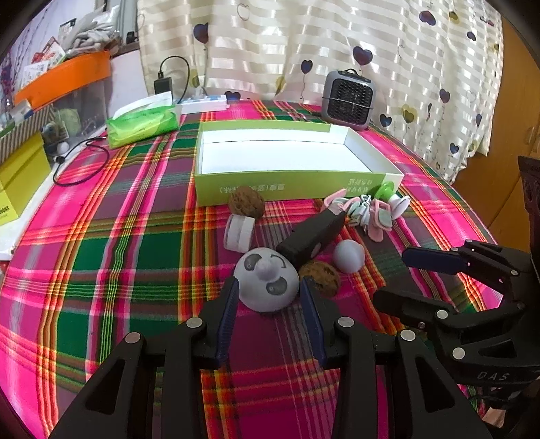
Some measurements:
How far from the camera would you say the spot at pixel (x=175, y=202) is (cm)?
around 19.4 centimeters
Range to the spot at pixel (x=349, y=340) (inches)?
around 2.6 inches
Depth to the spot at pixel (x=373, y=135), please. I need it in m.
around 0.438 meters
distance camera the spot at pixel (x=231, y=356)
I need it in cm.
around 10.4 centimeters
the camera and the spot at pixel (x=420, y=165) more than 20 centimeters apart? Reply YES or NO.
YES
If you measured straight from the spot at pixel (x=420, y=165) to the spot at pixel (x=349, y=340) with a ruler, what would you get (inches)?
around 17.6 inches
